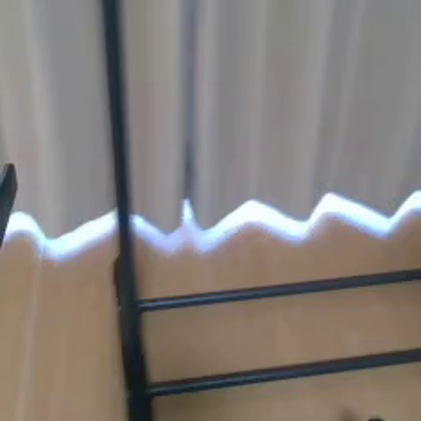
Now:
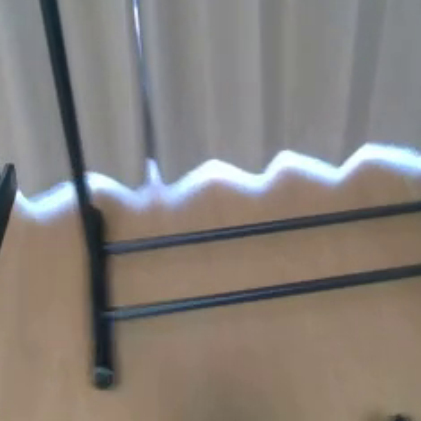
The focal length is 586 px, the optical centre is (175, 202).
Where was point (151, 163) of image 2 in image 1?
[186, 203]
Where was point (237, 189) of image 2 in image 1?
[278, 237]
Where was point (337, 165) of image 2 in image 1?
[389, 214]
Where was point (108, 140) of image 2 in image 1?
[145, 177]
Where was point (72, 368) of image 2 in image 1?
out of view
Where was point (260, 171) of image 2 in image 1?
[305, 217]
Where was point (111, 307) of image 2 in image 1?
[148, 380]
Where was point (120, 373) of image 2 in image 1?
out of view
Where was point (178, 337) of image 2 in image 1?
[223, 418]
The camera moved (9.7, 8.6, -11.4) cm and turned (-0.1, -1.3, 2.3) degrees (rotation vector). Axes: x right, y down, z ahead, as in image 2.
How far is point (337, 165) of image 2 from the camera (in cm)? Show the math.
Match in image 1: (389, 214)
Lens distortion: small
With the camera's turn undone = (389, 214) rotated by (0.1, 1.3, -2.3) degrees = (404, 204)
Shift in x = 404 - 337 = 67 px
Pixels from centre = 404 - 175 = 229 px
Depth = (focal length * move right - pixels from centre * move ahead) / shift = (586 * 9.7 - 229 * (-11.4)) / 67 = (5684.2 - (-2610.6)) / 67 = 8294.8 / 67 = 123.8 cm
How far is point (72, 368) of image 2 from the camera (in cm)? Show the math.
Match in image 1: out of view, so can't triangulate
Depth: about 91.1 cm
